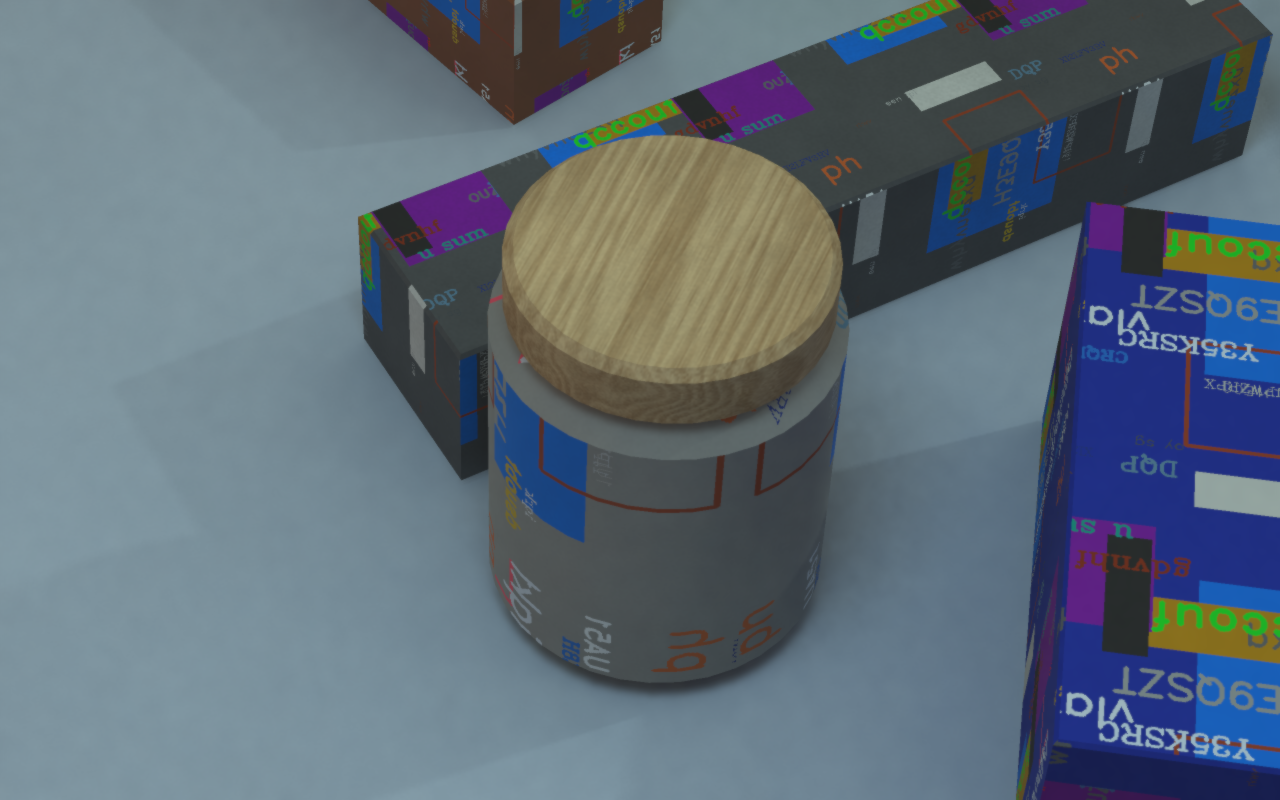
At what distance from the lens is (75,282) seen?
0.691 m

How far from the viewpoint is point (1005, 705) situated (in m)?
0.624

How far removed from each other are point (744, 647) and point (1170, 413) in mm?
97

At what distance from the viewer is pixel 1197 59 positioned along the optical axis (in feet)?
2.270

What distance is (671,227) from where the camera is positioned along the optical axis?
575 mm

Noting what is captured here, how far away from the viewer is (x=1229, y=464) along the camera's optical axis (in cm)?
57.8

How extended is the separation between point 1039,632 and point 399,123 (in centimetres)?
21.3

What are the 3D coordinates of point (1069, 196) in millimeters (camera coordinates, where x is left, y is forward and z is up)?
(-97, 702, 46)

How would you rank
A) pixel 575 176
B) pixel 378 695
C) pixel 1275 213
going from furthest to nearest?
pixel 1275 213
pixel 378 695
pixel 575 176

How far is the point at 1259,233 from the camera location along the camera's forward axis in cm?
61.7

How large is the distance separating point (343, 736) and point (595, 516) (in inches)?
2.94

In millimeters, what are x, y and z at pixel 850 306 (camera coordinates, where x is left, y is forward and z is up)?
(-47, 687, 21)

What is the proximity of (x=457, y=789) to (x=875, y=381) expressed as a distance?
0.139 metres

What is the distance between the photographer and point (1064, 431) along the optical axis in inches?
23.76

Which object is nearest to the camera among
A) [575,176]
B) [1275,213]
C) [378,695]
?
[575,176]

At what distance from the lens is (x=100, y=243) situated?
2.292ft

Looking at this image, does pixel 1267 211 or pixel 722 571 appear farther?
pixel 1267 211

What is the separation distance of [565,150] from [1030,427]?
0.117 m

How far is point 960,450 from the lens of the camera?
668mm

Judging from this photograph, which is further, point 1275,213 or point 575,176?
point 1275,213

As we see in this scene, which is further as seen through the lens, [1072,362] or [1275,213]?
[1275,213]

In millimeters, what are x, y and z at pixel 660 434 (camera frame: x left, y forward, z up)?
(-4, 565, -6)
